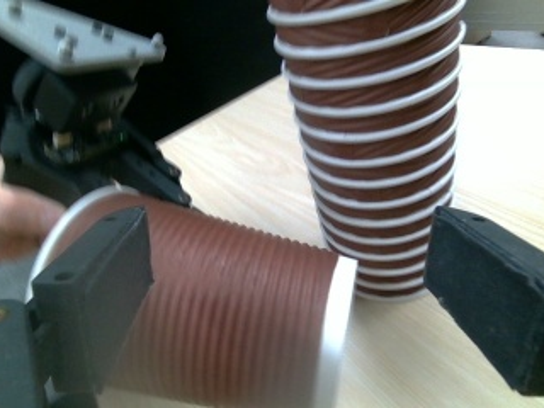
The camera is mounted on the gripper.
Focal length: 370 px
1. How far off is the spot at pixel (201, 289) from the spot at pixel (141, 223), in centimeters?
Looks like 4.6 cm.
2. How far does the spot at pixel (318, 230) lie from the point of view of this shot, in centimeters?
Around 32.7 cm.
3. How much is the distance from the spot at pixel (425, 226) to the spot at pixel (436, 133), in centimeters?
Straight line: 5.9 cm.
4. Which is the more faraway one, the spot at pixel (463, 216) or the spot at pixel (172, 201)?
The spot at pixel (172, 201) lies farther out.
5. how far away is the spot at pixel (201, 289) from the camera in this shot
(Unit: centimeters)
The camera is 12.8 cm from the spot at pixel (201, 289).
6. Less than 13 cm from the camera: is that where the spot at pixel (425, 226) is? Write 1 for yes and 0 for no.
0
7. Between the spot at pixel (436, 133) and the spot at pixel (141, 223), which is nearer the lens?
Going with the spot at pixel (141, 223).
